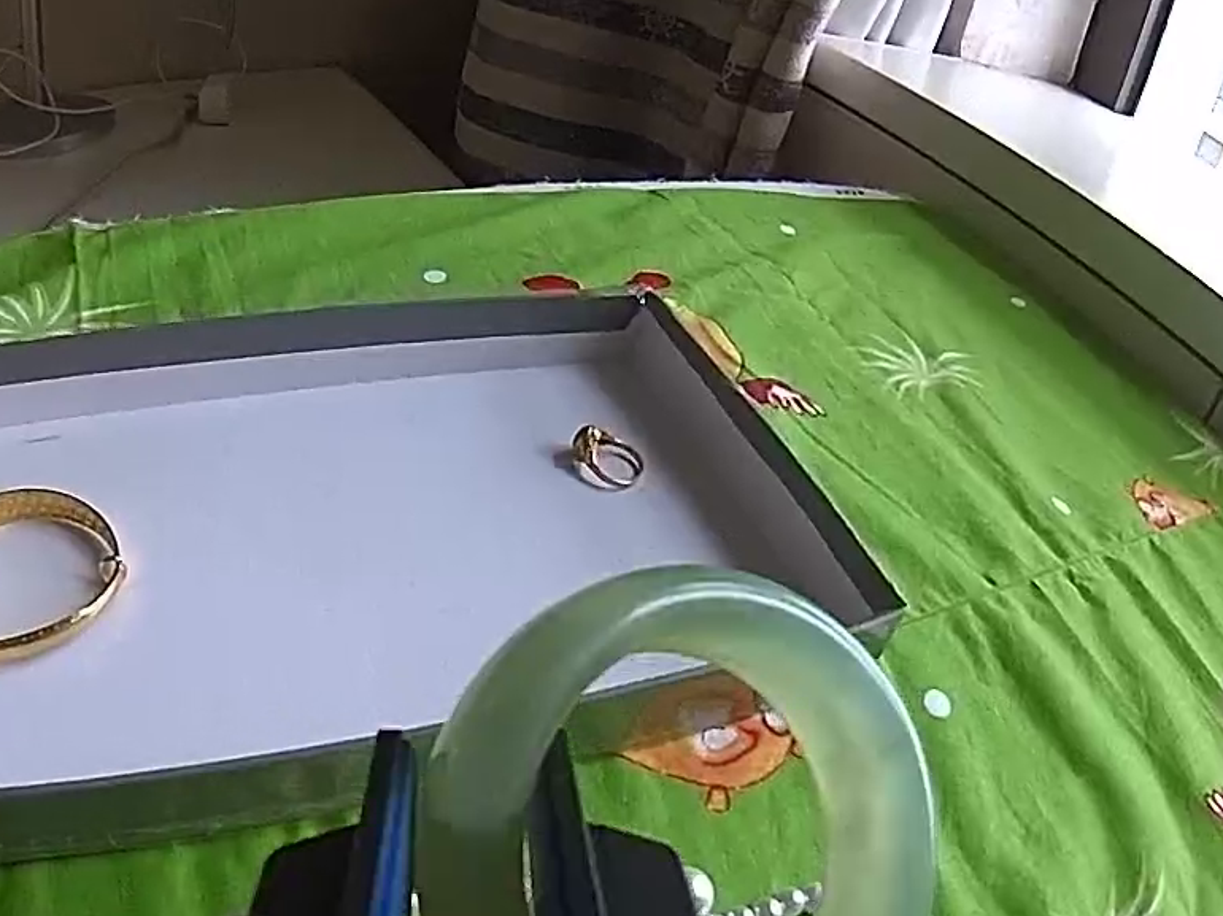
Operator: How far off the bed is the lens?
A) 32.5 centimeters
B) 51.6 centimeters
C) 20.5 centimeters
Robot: C)
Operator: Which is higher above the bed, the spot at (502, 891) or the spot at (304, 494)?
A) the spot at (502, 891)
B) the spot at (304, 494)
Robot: A)
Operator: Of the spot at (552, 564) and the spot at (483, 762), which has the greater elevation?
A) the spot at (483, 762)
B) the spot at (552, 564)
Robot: A)
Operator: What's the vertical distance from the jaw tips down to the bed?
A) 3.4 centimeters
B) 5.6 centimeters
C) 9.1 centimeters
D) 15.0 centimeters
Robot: C)
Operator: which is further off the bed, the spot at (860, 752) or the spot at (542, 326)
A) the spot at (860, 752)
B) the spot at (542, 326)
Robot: A)
